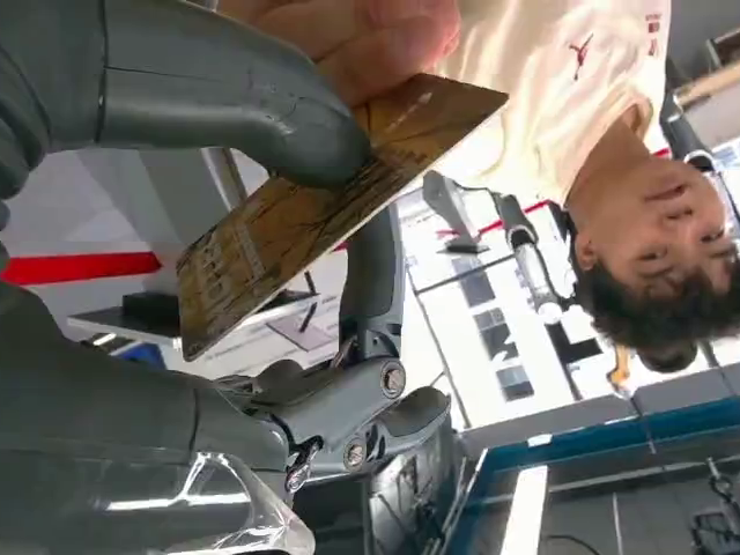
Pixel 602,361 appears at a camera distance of 5.18 m.
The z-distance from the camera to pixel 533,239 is 1.84 m.
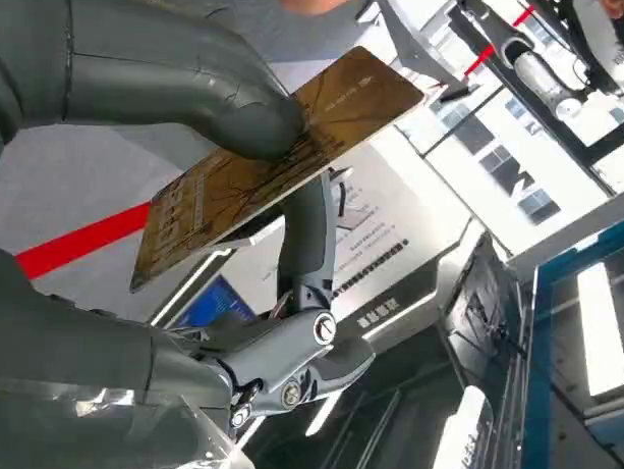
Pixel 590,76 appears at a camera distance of 1.61 m.
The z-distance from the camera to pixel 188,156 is 1.05 m.
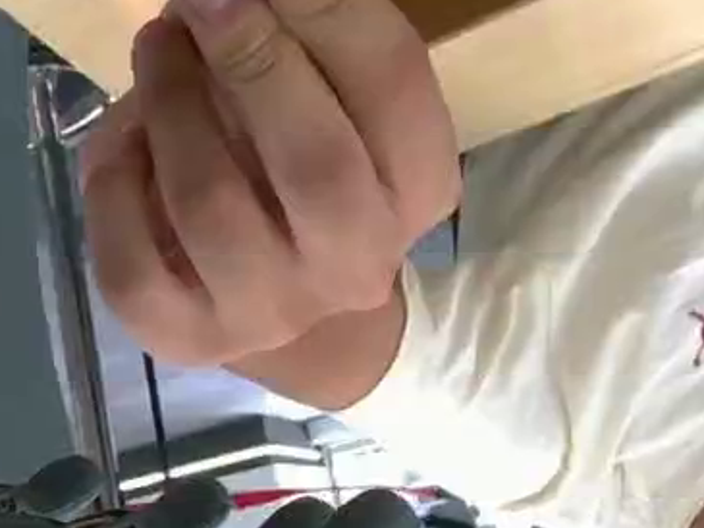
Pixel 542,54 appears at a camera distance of 0.54 m.
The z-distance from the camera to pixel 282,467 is 5.30 m.
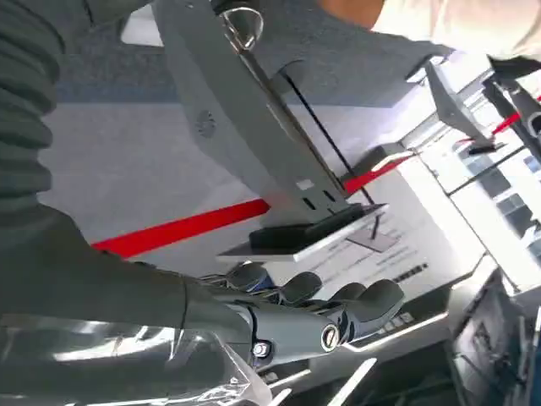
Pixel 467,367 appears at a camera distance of 2.24 m.
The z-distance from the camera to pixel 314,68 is 2.30 m.
